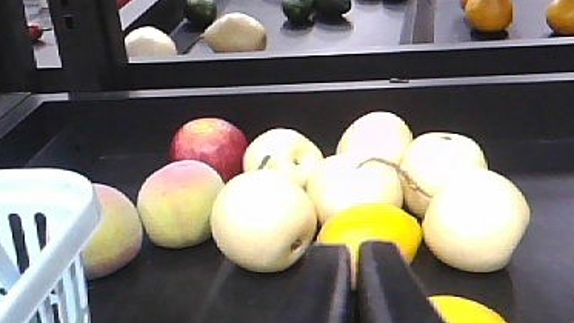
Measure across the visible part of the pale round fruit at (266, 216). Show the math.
True span ≈ 8.0 cm
Edges: (226, 257), (298, 185)
Span in the image = √((298 - 226)² + (257 - 185)²) = 102 px
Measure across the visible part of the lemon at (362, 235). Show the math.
True span ≈ 8.0 cm
Edges: (320, 241), (421, 227)
Span in the image = √((421 - 320)² + (241 - 227)²) = 102 px
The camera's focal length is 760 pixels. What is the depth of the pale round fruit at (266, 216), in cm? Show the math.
Depth = focal length × true span / span in the image = 760 × 8.0 / 102 = 59.6 cm
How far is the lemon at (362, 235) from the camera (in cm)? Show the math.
Depth = focal length × true span / span in the image = 760 × 8.0 / 102 = 59.6 cm
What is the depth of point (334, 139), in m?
0.84
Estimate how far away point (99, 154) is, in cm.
86.1
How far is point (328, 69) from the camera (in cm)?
92.2
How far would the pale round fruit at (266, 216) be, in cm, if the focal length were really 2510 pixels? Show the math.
Depth = focal length × true span / span in the image = 2510 × 8.0 / 102 = 196.9 cm
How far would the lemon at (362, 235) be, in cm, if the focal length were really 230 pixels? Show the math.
Depth = focal length × true span / span in the image = 230 × 8.0 / 102 = 18.0 cm
